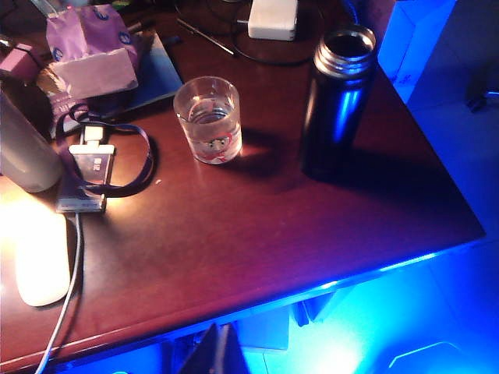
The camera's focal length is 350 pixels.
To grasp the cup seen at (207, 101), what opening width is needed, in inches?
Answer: 2.9 in.
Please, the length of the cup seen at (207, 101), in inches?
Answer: 4.6 in.
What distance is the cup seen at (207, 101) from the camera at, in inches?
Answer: 17.8 in.
